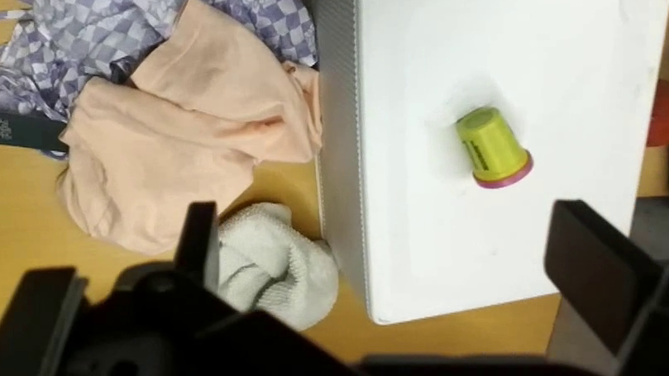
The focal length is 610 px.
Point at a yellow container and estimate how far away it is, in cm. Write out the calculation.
Pixel: (493, 147)
Edges: (465, 115), (514, 183)
Apparent size = sqrt((514 - 465)^2 + (183 - 115)^2) = 84 px
Physical size ≈ 6.8 cm
Distance from the camera = focal length * physical size / apparent size = 610 * 6.8 / 84 = 49.4 cm
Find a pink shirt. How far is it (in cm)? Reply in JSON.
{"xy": [180, 135], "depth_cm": 55.4}
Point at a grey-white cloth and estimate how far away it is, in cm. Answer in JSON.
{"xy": [279, 268], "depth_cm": 68.0}
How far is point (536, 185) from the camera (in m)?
0.554
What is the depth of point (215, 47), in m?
0.529
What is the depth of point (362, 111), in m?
0.495
